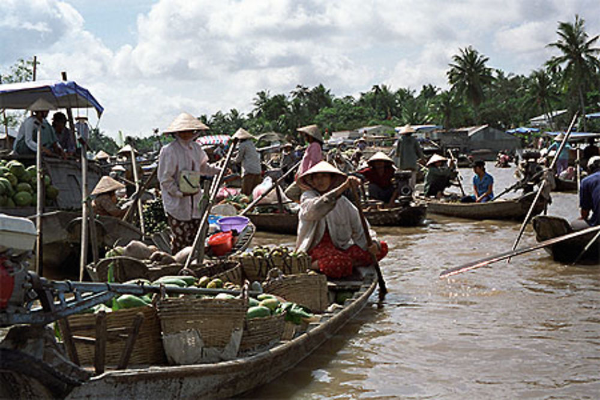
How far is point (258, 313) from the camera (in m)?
3.736
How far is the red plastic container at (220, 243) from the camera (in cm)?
671.9
